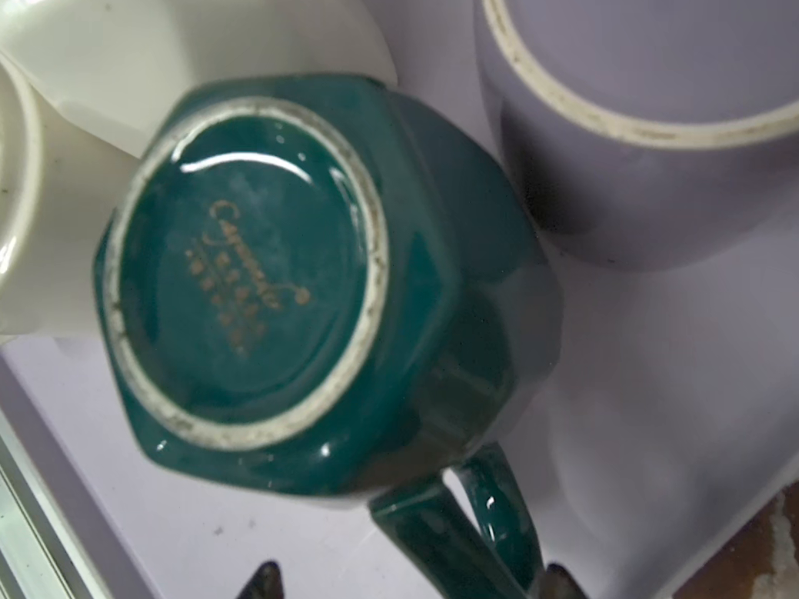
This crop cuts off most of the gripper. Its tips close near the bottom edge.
In the photo, does the dark teal mug located at 294,287 appear to the left of the hand? True or false?
=> True
In this camera frame, is the dark teal mug located at 294,287 above or below where the gripper is pointing, i.e. should it move up or down?
=> Up
